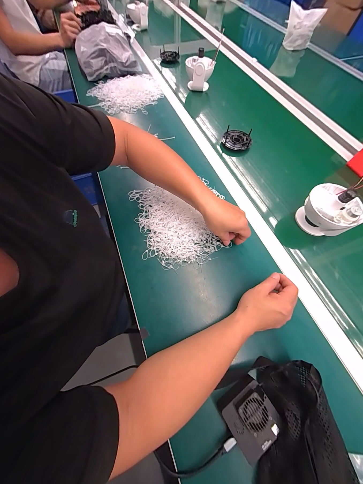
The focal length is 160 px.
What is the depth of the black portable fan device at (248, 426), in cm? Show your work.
Edge pixels: (231, 387), (269, 447)
Real size ≈ 11.3 cm
Apparent size = √((269 − 231)² + (447 − 387)²) = 71 px
Depth = focal length × real size ÷ apparent size = 160 × 11.3 ÷ 71 = 25.5 cm
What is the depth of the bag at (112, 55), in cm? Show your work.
Edge pixels: (94, 24), (112, 78)
Real size ≈ 25.7 cm
Apparent size = √((112 − 94)² + (78 − 24)²) = 57 px
Depth = focal length × real size ÷ apparent size = 160 × 25.7 ÷ 57 = 72.1 cm
